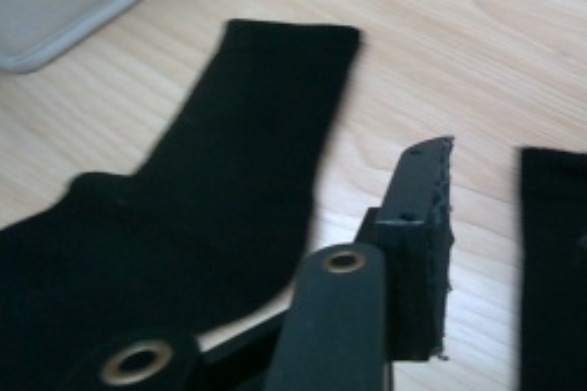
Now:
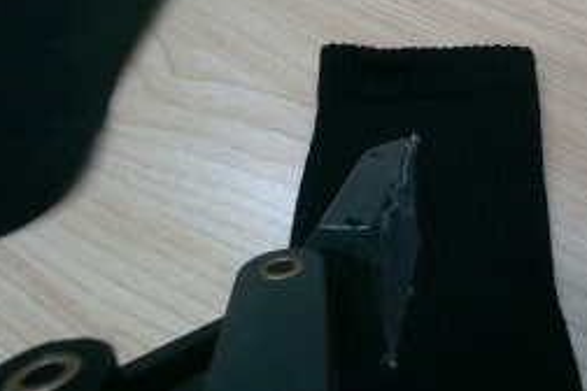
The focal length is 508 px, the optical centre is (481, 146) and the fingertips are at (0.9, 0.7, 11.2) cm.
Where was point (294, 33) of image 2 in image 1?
[473, 127]
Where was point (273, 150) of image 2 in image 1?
[475, 243]
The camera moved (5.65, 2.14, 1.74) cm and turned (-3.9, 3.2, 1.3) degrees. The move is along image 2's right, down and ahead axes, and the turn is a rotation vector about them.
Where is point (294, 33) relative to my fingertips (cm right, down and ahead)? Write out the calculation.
Same point in image 1: (473, 127)
Lens distortion: small
With the camera's turn undone = (473, 127) rotated by (3.9, -3.2, -1.3) degrees = (444, 93)
Parallax in x = 444 - 294 = 150 px
Pixels from centre = 444 - 481 = -37 px
Depth = (focal length * move right - pixels from centre * move ahead) / parallax = (508 * 5.65 - (-37) * 1.74) / 150 = (2870.2 - (-64.38)) / 150 = 2934.58 / 150 = 19.6 cm
Right of the camera = (x - centre x) * depth / focal length = (294 - 481) * 19.6 / 508 = -7.2 cm
Down from the camera = (y - centre y) * depth / focal length = (33 - 146) * 19.6 / 508 = -4.4 cm
From the fingertips = (right, down, depth) - fingertips = (-7.2, -4.4, 19.6) - (0.9, 0.7, 11.2) = (-8.1, -5.1, 8.4) cm
If I closed now, would that point be between the fingertips? no
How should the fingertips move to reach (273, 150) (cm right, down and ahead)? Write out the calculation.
Same point in image 1: (475, 243)
Lens distortion: small
With the camera's turn undone = (475, 243) rotated by (3.9, -3.2, -1.3) degrees = (449, 208)
Parallax in x = 449 - 273 = 176 px
Pixels from centre = 449 - 481 = -32 px
Depth = (focal length * move right - pixels from centre * move ahead) / parallax = (508 * 5.65 - (-32) * 1.74) / 176 = (2870.2 - (-55.68)) / 176 = 2925.88 / 176 = 16.6 cm
Right of the camera = (x - centre x) * depth / focal length = (273 - 481) * 16.6 / 508 = -6.8 cm
Down from the camera = (y - centre y) * depth / focal length = (150 - 146) * 16.6 / 508 = 0.1 cm
From the fingertips = (right, down, depth) - fingertips = (-6.8, 0.1, 16.6) - (0.9, 0.7, 11.2) = (-7.7, -0.6, 5.4) cm
If I closed now, would that point be between the fingertips? no
